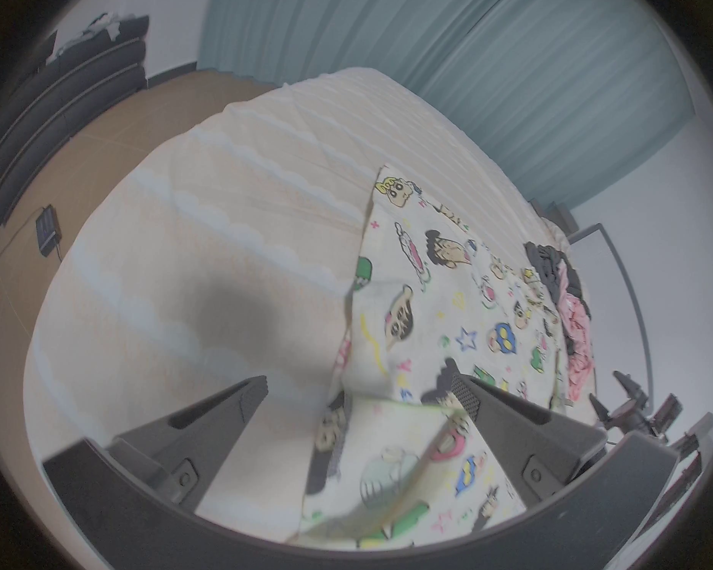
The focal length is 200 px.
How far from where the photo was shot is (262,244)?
4.97 inches

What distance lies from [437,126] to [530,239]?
49.3 centimetres

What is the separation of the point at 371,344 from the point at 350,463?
0.259 feet

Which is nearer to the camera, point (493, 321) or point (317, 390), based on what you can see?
point (317, 390)

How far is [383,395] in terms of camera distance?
12.1cm

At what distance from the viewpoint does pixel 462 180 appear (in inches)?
14.65

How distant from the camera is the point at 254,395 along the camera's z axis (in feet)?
0.26

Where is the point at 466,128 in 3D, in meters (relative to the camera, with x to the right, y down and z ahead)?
(0.727, -1.038, 0.985)

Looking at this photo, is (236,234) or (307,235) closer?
(236,234)

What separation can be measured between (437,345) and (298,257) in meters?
0.13

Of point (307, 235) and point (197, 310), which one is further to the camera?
point (307, 235)

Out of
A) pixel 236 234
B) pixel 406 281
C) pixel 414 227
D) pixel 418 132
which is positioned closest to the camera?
pixel 236 234

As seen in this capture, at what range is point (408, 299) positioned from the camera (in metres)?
0.16

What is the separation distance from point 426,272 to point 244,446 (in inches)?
7.60

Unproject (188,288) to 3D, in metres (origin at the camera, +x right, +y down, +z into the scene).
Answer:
(-0.097, 0.002, 0.094)

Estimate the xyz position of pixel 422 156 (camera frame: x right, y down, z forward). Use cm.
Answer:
(12.2, -24.0, 31.7)

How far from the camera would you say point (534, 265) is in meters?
0.42

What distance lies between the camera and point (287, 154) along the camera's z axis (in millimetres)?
168

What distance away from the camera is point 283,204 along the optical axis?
0.15 metres

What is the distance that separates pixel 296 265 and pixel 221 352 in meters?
0.07

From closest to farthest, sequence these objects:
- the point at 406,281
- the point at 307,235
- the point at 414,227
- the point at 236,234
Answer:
the point at 236,234
the point at 307,235
the point at 406,281
the point at 414,227

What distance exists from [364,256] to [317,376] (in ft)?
0.32

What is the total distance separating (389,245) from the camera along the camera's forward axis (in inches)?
6.99
